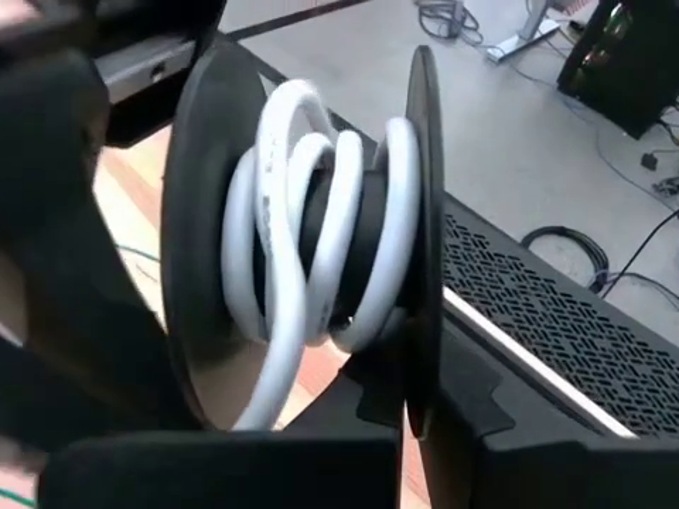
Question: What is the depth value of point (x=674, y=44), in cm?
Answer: 169.4

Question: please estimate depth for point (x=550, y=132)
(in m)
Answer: 1.838

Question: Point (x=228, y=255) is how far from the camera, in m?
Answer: 0.087

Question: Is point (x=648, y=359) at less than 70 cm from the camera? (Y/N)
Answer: Y

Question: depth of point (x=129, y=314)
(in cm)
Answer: 8.2

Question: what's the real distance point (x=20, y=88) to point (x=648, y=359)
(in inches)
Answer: 25.2

